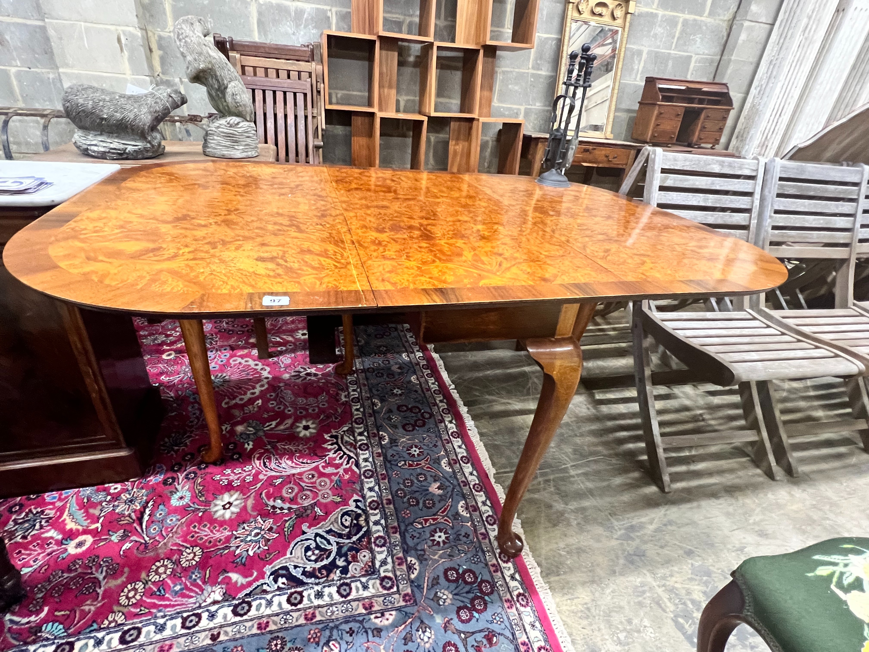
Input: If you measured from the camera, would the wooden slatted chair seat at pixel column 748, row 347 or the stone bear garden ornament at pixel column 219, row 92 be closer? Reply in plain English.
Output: The wooden slatted chair seat at pixel column 748, row 347 and the stone bear garden ornament at pixel column 219, row 92 differ in depth, and the closer of them is the wooden slatted chair seat.
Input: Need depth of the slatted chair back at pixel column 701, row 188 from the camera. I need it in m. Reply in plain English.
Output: Relative to the camera, the slatted chair back at pixel column 701, row 188 sits at a depth of 1.529 m.
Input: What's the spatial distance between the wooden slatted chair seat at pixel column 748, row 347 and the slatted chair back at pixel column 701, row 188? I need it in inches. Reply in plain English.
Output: The vector from the wooden slatted chair seat at pixel column 748, row 347 to the slatted chair back at pixel column 701, row 188 has a length of 18.6 in.
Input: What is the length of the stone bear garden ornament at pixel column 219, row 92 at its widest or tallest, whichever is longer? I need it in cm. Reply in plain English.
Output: Taking its longest dimension, the stone bear garden ornament at pixel column 219, row 92 measures about 44.3 cm.
